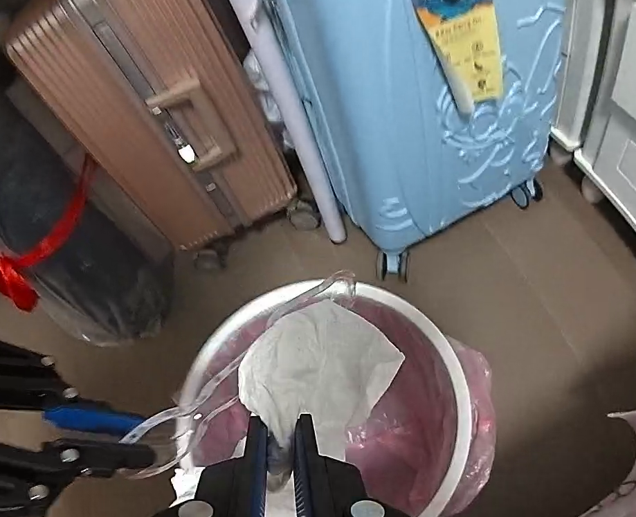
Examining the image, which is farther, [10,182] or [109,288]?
[109,288]

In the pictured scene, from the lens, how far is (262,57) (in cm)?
44.4

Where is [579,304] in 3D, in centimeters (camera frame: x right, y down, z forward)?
(43.3, 5.7, 60.8)

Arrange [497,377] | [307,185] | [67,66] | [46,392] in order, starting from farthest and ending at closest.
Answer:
[307,185] → [497,377] → [67,66] → [46,392]

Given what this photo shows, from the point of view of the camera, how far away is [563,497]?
18.25 inches

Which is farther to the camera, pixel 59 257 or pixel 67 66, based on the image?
pixel 59 257

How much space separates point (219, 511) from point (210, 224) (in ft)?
2.153

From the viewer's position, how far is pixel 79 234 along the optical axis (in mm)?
553

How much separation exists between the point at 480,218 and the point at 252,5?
52.5 centimetres

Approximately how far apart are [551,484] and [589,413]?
12.3 centimetres

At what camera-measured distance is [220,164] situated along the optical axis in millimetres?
609

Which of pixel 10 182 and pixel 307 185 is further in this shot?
pixel 307 185

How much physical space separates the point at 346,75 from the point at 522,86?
0.829 feet

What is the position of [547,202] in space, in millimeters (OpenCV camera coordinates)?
(428, -119, 717)

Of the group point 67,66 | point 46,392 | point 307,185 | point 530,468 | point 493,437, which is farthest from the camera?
point 307,185

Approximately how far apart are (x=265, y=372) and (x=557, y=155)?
32.57 inches

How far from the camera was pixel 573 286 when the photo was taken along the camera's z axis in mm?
626

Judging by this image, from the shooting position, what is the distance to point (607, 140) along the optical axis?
561 millimetres

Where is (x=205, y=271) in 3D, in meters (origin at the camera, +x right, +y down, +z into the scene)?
(-0.214, 0.023, 0.801)

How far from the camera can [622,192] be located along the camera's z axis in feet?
1.896

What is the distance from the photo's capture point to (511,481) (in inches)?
19.65

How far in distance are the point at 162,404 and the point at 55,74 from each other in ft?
1.828

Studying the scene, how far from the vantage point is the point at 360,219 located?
2.093 feet
